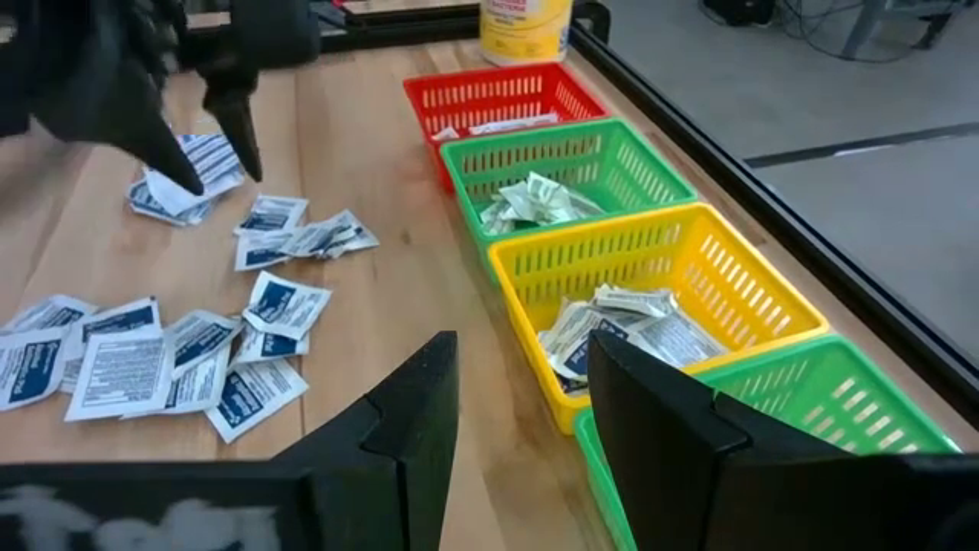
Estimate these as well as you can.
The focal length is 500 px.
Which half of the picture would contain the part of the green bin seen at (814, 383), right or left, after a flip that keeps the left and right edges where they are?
right
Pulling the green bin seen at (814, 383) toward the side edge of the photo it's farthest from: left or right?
left
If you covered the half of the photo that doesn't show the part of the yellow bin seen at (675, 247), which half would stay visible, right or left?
right
